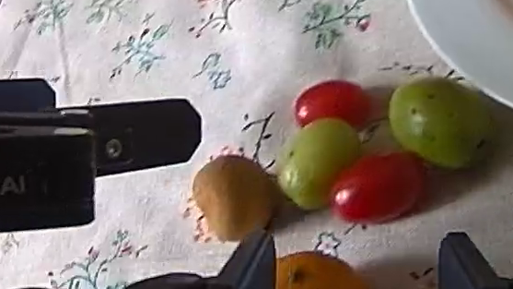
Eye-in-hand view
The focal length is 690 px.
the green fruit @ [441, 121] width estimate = 1.3 inches.
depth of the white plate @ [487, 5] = 9.4 inches.
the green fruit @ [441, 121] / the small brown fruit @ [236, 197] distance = 2.8 inches.
